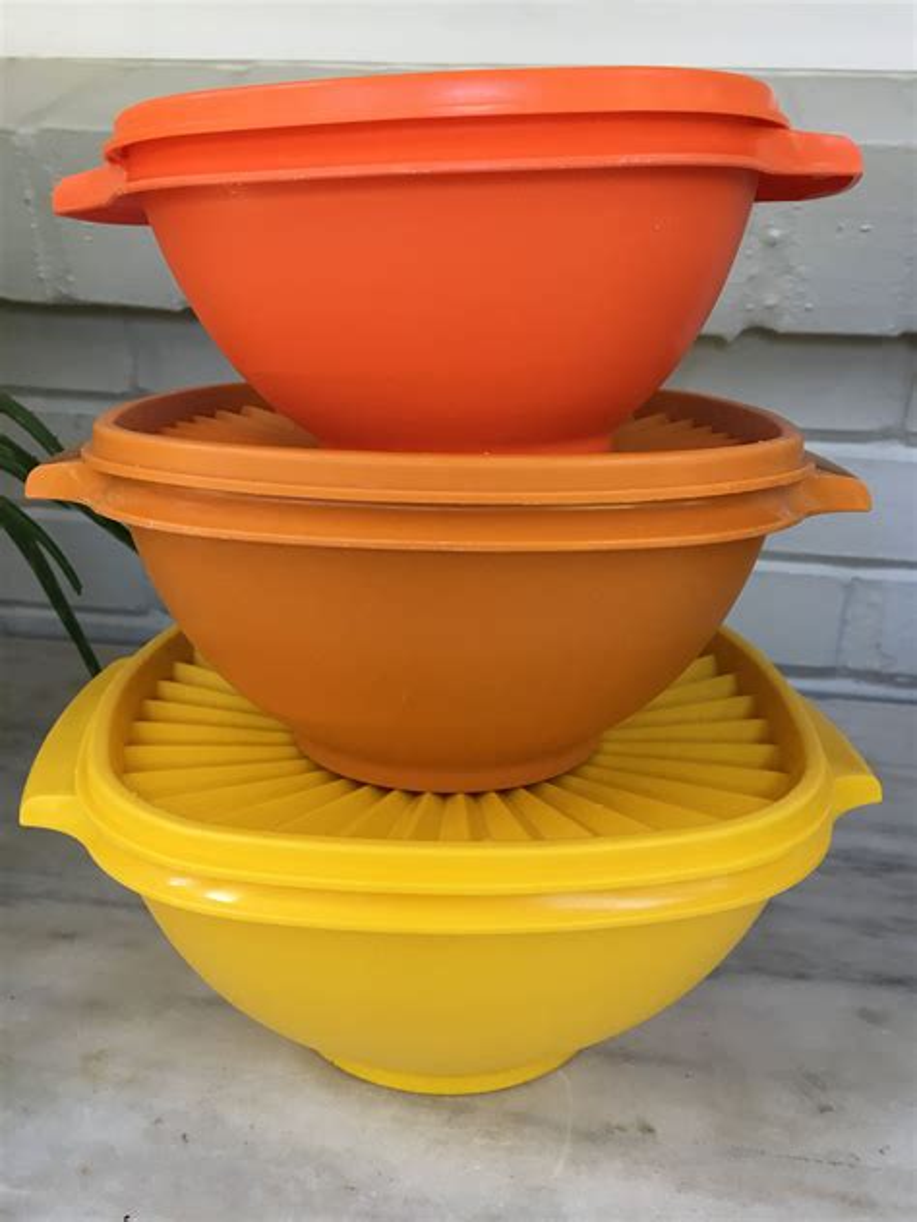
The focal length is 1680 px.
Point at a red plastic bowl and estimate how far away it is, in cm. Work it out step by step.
Pixel: (455, 236)
Opposite edges: (60, 213), (856, 178)
Apparent size = √((856 - 60)² + (213 - 178)²) = 797 px
Actual size ≈ 20.9 cm
Depth = focal length × actual size / apparent size = 1680 × 20.9 / 797 = 44.1 cm
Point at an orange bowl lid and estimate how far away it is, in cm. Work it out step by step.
Pixel: (374, 476)
Opposite edges: (84, 453), (803, 465)
Apparent size = √((803 - 84)² + (465 - 453)²) = 719 px
Actual size ≈ 18.9 cm
Depth = focal length × actual size / apparent size = 1680 × 18.9 / 719 = 44.2 cm
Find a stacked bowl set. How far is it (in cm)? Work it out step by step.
Pixel: (449, 563)
Opposite edges: (442, 1089), (465, 76)
Apparent size = √((465 - 442)² + (1089 - 76)²) = 1013 px
Actual size ≈ 27.5 cm
Depth = focal length × actual size / apparent size = 1680 × 27.5 / 1013 = 45.6 cm
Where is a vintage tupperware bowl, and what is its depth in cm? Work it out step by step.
Pixel: (451, 871)
Opposite edges: (22, 818), (817, 865)
Apparent size = √((817 - 22)² + (865 - 818)²) = 796 px
Actual size ≈ 22.3 cm
Depth = focal length × actual size / apparent size = 1680 × 22.3 / 796 = 47.1 cm
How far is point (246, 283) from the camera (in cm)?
45.7
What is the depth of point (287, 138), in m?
0.425
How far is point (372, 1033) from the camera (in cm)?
47.4
